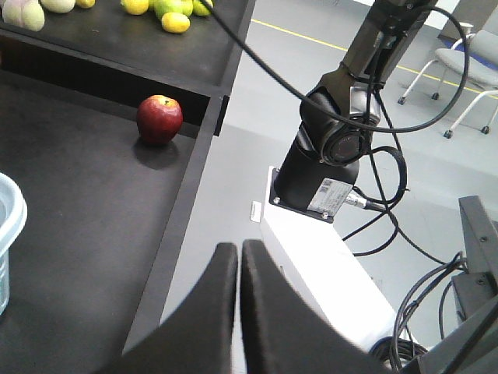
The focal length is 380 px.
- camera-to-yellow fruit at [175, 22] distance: 1.056 m.
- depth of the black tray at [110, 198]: 0.564 m.
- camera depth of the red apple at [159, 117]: 0.635 m.
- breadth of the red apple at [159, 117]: 0.077 m.
